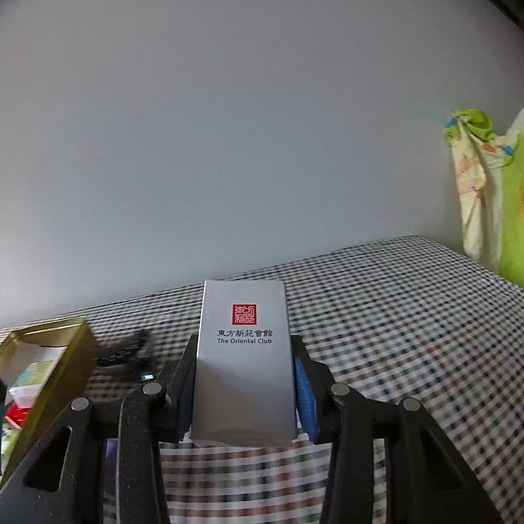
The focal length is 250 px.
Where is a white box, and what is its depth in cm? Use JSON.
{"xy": [244, 383], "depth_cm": 9.1}
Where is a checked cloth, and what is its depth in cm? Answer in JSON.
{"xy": [401, 317], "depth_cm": 24.4}
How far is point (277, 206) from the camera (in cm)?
40.5
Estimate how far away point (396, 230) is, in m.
0.441
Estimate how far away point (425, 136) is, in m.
0.358
